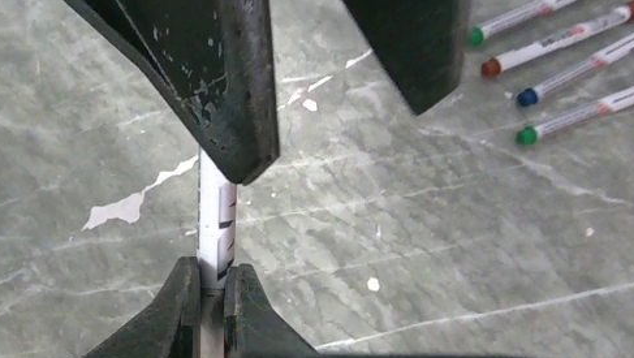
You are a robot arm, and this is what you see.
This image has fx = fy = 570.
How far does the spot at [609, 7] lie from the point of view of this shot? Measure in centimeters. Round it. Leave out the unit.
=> 39
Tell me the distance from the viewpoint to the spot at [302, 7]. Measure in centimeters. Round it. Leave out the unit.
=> 36
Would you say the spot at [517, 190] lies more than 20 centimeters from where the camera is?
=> Yes
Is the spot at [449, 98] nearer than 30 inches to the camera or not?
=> Yes
